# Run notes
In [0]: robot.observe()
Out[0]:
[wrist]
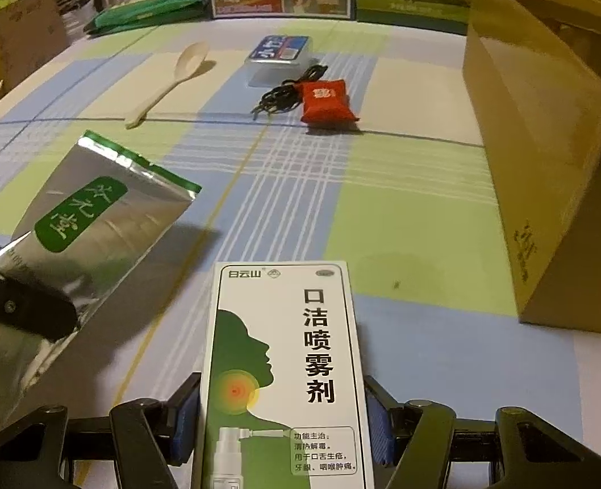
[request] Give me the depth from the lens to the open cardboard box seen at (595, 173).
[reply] Around 0.135 m.
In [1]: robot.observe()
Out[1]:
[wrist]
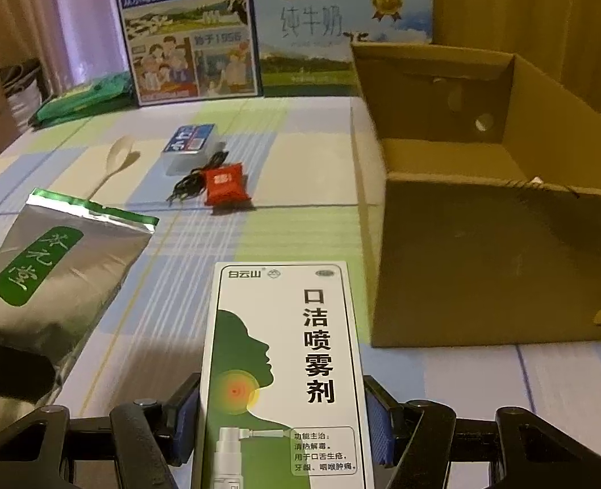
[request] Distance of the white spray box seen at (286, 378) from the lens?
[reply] Around 0.126 m.
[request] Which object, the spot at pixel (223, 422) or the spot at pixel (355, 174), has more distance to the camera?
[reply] The spot at pixel (355, 174).
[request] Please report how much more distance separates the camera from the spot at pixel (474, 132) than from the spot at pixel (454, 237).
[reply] Around 0.294 m.
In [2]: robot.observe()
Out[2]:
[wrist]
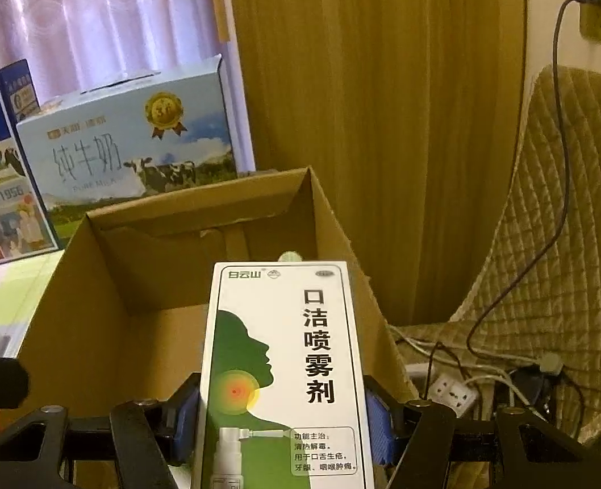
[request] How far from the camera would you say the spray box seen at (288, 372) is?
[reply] Around 0.128 m.
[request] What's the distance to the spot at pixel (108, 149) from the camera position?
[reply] Around 0.484 m.
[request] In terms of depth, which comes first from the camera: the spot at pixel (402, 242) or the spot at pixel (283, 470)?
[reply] The spot at pixel (283, 470).
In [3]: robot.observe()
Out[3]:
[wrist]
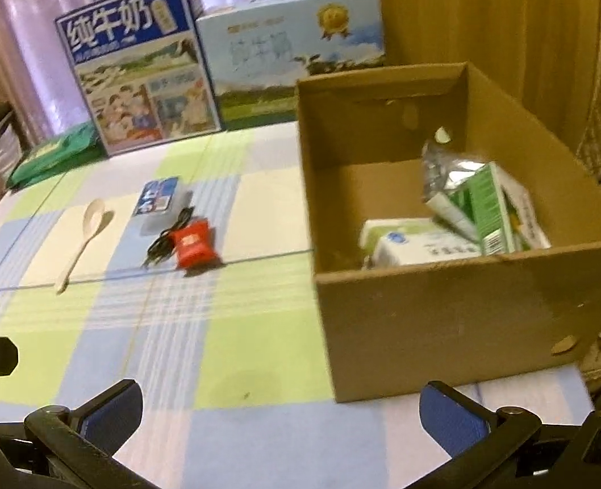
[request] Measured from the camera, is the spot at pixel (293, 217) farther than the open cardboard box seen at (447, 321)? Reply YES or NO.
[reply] YES.
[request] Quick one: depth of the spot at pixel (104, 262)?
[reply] Around 0.481 m.
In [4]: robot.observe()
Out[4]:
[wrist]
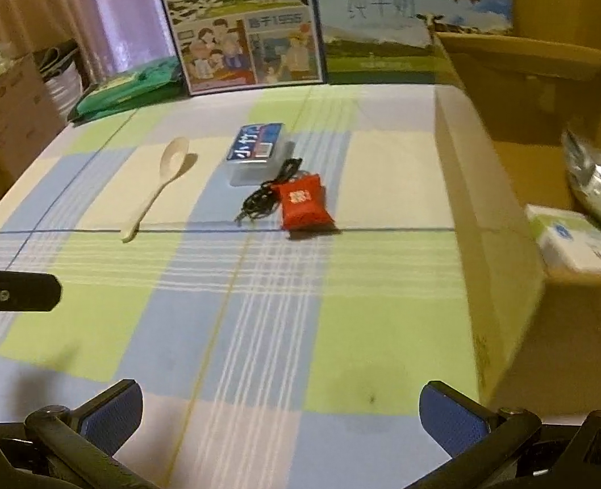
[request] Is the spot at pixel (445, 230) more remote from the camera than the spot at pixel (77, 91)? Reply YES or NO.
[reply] NO.
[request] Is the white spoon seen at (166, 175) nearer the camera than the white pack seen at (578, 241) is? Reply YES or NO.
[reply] NO.
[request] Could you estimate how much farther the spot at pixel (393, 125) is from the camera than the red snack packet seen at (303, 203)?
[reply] Around 0.120 m.
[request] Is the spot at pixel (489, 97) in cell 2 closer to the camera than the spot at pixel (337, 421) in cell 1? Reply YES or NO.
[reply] NO.
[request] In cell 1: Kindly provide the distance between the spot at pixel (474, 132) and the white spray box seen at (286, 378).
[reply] Around 0.490 m.
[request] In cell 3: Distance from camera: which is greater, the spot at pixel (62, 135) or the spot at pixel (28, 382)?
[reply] The spot at pixel (62, 135).
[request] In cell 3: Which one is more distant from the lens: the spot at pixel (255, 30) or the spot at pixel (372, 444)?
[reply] The spot at pixel (255, 30).
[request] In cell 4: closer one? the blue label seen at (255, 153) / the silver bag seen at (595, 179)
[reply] The silver bag.
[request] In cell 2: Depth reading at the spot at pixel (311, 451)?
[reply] Around 0.108 m.
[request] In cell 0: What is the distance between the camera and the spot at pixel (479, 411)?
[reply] Around 0.171 m.
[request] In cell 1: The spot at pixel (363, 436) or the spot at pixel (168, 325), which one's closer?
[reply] The spot at pixel (363, 436).
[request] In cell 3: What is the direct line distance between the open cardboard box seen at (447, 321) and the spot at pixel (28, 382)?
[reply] Around 0.395 m.
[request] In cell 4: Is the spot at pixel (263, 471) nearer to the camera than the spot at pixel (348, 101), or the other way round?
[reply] The spot at pixel (263, 471).
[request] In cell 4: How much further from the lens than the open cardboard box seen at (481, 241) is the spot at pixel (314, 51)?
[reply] Around 0.325 m.
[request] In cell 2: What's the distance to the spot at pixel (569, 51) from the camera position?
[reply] Around 0.532 m.
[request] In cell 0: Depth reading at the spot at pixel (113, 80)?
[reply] Around 0.459 m.
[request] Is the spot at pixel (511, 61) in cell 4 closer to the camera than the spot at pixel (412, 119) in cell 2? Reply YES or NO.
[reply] YES.
